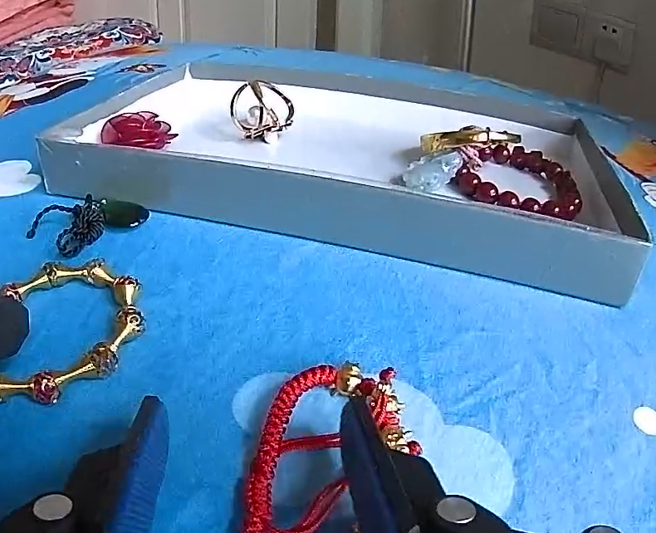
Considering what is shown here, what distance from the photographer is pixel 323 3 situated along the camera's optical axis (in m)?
0.857

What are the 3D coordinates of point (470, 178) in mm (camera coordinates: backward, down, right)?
(-257, -46, 74)

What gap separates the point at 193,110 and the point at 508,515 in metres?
0.317

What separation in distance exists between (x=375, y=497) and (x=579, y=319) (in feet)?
0.467

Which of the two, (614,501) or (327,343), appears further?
(327,343)

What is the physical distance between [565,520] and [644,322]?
0.112 meters

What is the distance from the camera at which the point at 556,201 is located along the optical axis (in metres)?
0.246

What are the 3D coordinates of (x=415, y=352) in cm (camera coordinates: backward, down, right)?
(-16.9, 2.8, 3.0)

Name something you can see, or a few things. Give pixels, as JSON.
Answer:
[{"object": "red braided bracelet", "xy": [300, 486]}]

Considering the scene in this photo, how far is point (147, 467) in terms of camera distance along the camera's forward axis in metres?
0.094

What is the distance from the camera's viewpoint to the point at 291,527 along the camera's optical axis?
11.4 cm

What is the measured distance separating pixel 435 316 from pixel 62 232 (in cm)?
16.6

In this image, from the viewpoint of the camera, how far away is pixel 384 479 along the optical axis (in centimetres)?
8.7

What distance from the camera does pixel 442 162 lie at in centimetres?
25.7

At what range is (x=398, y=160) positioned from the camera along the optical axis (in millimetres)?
294

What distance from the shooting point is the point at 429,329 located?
0.589 feet

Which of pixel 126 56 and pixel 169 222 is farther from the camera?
pixel 126 56

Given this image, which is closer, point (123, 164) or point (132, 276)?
point (132, 276)
